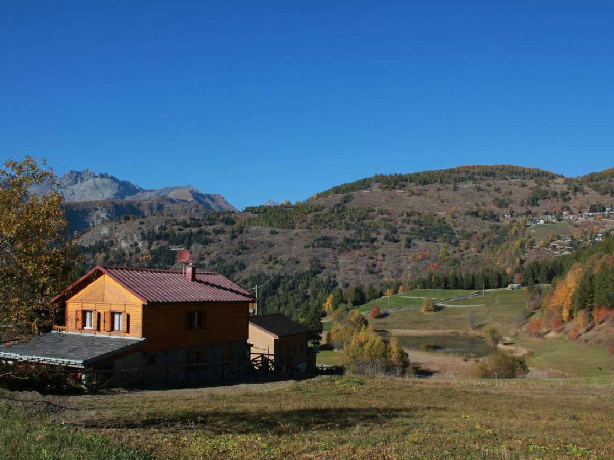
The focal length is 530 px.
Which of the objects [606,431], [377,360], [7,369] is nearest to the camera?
[606,431]

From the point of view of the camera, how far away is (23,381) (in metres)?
24.2

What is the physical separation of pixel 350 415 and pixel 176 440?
839 centimetres

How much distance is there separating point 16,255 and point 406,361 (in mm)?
58808

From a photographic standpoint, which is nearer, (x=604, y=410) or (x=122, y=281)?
(x=604, y=410)

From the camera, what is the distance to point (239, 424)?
51.9 feet

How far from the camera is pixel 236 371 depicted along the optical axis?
125 feet

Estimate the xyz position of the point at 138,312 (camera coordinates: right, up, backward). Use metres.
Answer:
(-10.10, -4.98, -32.05)

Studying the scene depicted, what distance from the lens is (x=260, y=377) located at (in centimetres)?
3704

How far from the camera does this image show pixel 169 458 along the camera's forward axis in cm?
1025

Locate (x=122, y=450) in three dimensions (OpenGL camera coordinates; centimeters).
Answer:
(-345, -411, -996)

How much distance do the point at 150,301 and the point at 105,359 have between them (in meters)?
4.26

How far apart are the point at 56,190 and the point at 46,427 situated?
1664 cm

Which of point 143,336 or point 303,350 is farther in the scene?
point 303,350

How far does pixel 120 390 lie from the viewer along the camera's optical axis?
27373 millimetres

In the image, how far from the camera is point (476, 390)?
31.0 meters

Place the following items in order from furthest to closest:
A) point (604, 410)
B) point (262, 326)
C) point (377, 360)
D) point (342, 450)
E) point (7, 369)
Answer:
point (377, 360)
point (262, 326)
point (7, 369)
point (604, 410)
point (342, 450)

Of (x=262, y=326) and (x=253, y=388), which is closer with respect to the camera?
(x=253, y=388)

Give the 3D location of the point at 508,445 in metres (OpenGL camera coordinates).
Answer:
(5.00, -5.36, -13.12)

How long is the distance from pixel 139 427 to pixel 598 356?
80.1 metres

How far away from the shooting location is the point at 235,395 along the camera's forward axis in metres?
26.0

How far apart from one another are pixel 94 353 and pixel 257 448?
20.3 m

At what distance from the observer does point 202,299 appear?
117 ft
